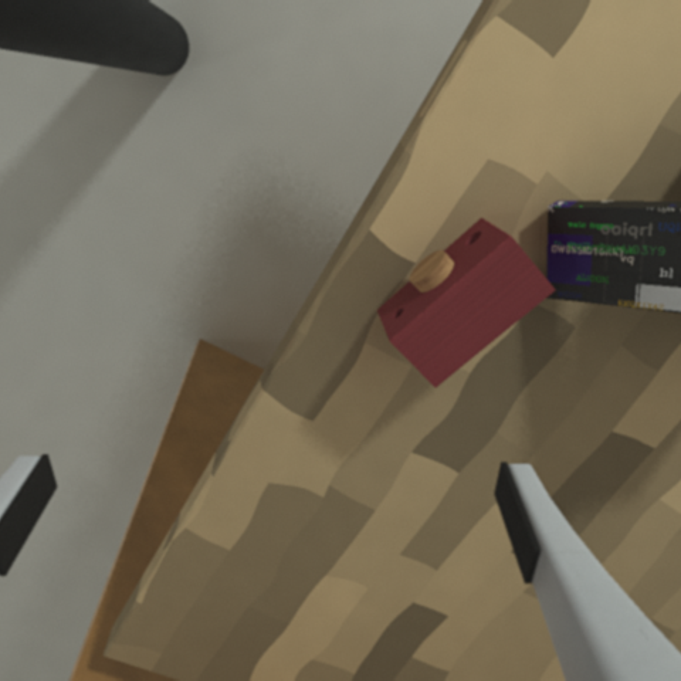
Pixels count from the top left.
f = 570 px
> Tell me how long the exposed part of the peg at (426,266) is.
0.3 inches.
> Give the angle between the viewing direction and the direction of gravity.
23°.
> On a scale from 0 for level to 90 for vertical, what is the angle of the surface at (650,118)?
0°.
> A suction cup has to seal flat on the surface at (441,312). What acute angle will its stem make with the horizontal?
90°.
